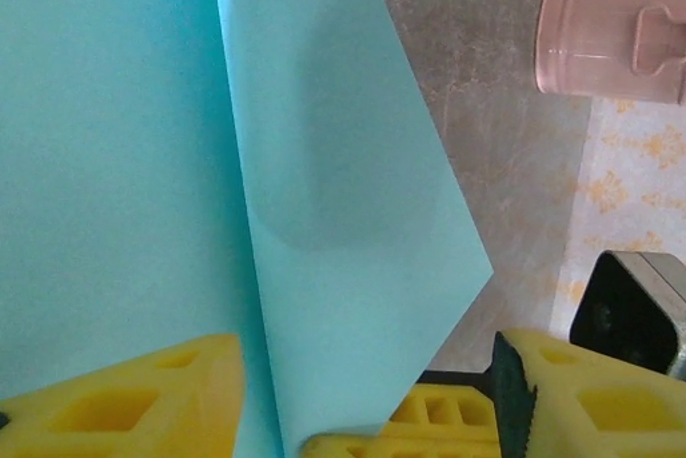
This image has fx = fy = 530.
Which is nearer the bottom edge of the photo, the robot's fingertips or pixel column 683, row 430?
pixel column 683, row 430
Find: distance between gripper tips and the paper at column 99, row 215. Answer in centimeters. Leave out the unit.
5.8
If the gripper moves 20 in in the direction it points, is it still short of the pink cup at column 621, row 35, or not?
no
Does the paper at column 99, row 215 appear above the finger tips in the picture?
yes
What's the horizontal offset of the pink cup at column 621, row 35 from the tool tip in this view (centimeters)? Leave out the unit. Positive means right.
+16.2
